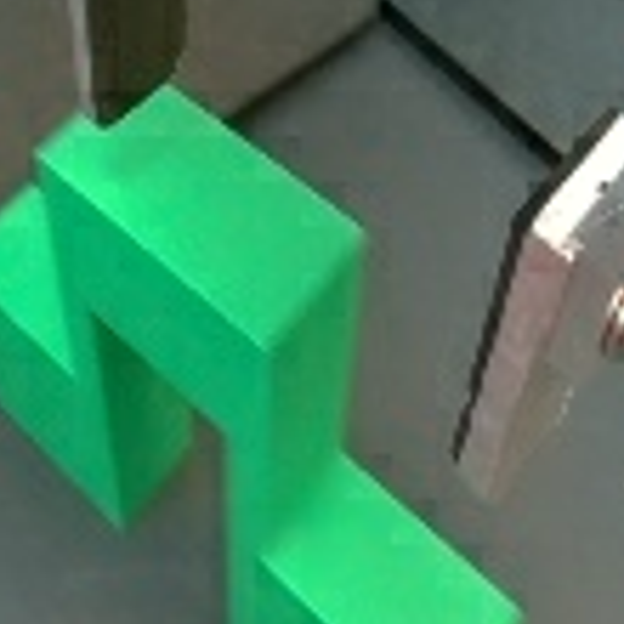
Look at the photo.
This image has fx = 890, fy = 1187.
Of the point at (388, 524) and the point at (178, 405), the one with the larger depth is the point at (178, 405).
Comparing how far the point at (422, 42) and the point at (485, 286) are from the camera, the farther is the point at (422, 42).
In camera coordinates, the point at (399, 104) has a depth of 35.4 cm.
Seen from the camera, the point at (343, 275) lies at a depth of 17.3 cm.
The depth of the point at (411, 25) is 37.9 cm.
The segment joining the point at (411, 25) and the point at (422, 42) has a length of 0.9 cm.
